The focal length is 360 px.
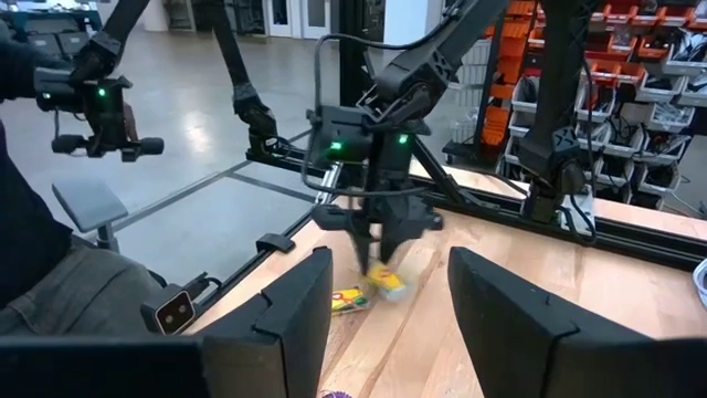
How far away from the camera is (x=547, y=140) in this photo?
53.6cm

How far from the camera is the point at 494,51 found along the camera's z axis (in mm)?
2436

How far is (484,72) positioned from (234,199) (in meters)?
1.949

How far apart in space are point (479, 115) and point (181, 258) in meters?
2.221

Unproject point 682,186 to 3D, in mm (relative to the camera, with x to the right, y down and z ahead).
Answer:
(2334, -103, 2526)

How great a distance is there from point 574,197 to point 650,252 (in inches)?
5.65

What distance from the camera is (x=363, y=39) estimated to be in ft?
1.975

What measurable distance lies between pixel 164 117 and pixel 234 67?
11.660ft

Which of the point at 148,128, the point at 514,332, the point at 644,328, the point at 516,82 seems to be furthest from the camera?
the point at 148,128

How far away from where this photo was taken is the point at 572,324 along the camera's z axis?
0.061m

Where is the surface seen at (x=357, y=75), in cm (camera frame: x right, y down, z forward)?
(0.5, -22.2, 63.6)

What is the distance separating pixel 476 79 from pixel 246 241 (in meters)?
1.960

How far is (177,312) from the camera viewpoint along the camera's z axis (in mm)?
415

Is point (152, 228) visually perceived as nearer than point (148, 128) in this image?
Yes

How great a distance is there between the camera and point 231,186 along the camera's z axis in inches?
98.92

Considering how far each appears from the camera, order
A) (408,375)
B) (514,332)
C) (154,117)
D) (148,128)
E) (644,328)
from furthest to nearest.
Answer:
(154,117), (148,128), (644,328), (408,375), (514,332)

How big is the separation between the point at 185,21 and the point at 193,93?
2.508 m

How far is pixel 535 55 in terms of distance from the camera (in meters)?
2.111

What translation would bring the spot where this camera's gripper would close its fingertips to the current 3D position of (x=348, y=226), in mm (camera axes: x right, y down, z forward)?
(-18, 12, 330)

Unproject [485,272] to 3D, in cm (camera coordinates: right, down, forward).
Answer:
(3.1, 1.7, 8.6)

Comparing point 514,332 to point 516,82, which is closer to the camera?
point 514,332

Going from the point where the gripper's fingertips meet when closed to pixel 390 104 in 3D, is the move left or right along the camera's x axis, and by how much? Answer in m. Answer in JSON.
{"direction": "right", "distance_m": 0.031}

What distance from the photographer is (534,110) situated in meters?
2.031

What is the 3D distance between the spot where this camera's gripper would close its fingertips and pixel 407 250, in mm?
466

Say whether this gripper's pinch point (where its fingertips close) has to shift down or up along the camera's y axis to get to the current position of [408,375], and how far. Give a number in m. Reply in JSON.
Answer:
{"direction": "down", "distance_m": 0.168}

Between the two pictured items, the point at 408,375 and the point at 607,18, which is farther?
the point at 607,18

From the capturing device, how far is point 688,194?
245.7 centimetres
